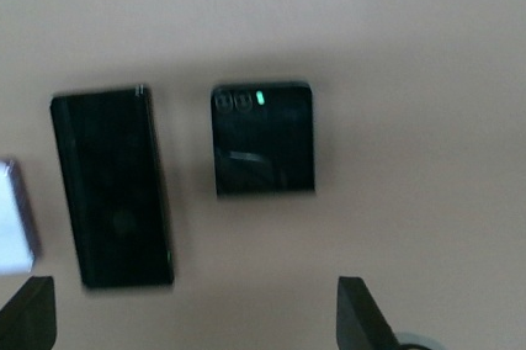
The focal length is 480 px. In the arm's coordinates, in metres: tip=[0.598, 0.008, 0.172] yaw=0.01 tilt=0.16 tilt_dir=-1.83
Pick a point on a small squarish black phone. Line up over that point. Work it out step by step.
Small squarish black phone: at (263, 121)
Where the gripper would land: (221, 139)
Gap right in the image ≈ 0.029 m
Gap up in the image ≈ 0.013 m
Image right, in the arm's axes = (cos(yaw), sin(yaw)) = (cos(0.01), sin(0.01)) = (1.000, 0.010)
Image up, in the arm's axes = (-sin(yaw), cos(yaw)) = (-0.010, 1.000)
Move = gap right × image right + gap up × image up = 0.029 × (1.000, 0.010) + 0.013 × (-0.010, 1.000) = (0.029, 0.013) m
Goal = tip + move = (0.598, 0.008) + (0.029, 0.013) = (0.627, 0.021) m
Distance to move = √(0.029² + 0.013²) = 0.032 m
Lined up before moving (within 0.02 m)? 0.032 ≥ 0.02, so no
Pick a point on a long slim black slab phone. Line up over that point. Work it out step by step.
Long slim black slab phone: at (106, 139)
Where the gripper would land: (221, 139)
Gap right in the image ≈ -0.082 m
Gap up in the image ≈ -0.002 m
Image right, in the arm's axes = (cos(yaw), sin(yaw)) = (cos(0.01), sin(0.01)) = (1.000, 0.010)
Image up, in the arm's axes = (-sin(yaw), cos(yaw)) = (-0.010, 1.000)
Move = gap right × image right + gap up × image up = -0.082 × (1.000, 0.010) + (-0.002) × (-0.010, 1.000) = (-0.082, -0.003) m
Goal = tip + move = (0.598, 0.008) + (-0.082, -0.003) = (0.516, 0.005) m
Distance to move = √((-0.082)² + (-0.003)²) = 0.082 m
Lined up before moving (within 0.02 m)? 0.082 ≥ 0.02, so no
